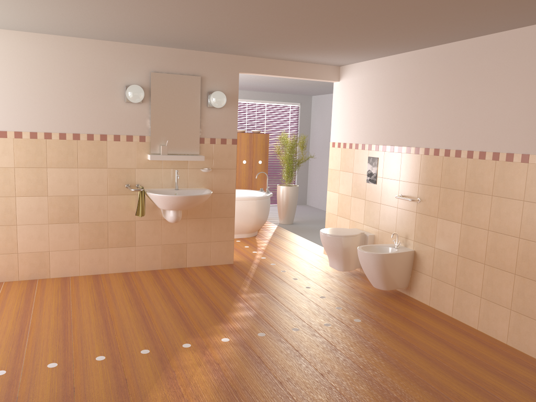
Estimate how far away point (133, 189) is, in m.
4.494
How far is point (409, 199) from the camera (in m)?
4.313
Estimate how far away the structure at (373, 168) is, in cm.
486.6
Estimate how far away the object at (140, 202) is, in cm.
455.2
